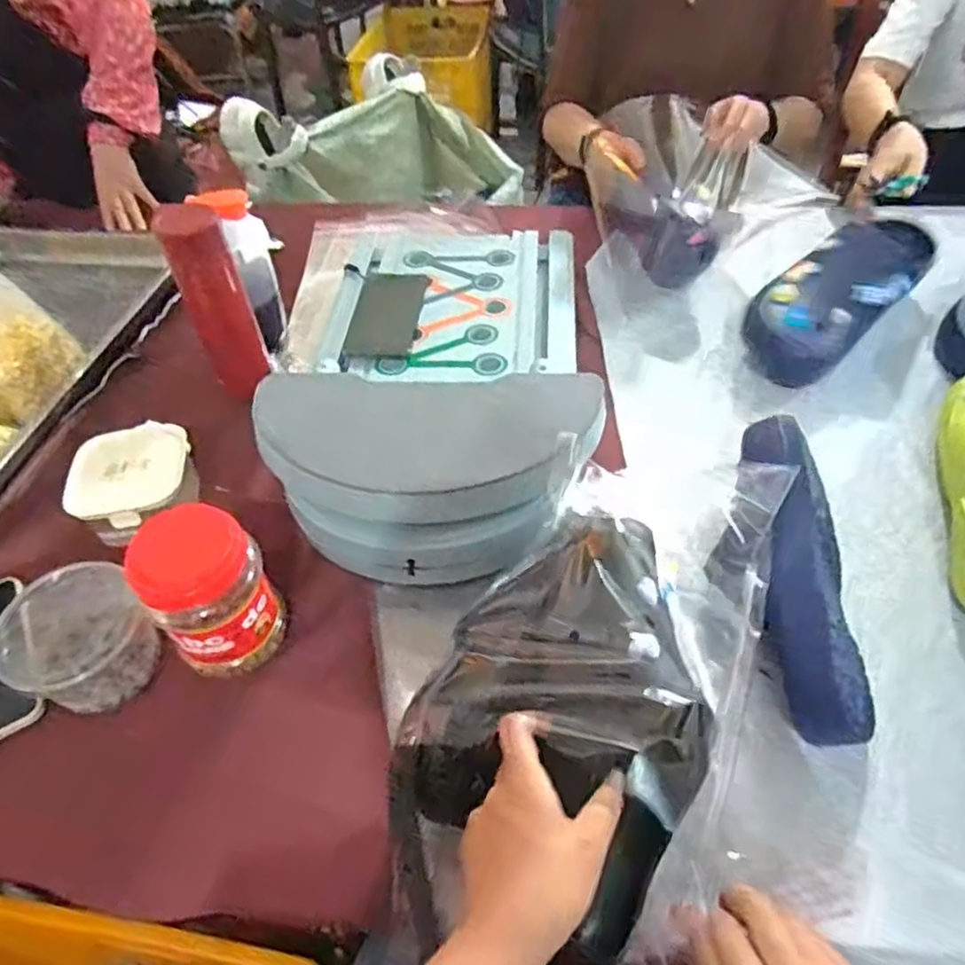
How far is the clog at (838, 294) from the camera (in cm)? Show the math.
Opposite edges: (757, 371), (909, 221)
True size ≈ 24.7 cm
Size in pixels = √((909 − 757)² + (371 − 221)²) = 214 px
Focal length ≈ 700 px
Depth = focal length × true size / size in pixels = 700 × 24.7 / 214 = 80.8 cm
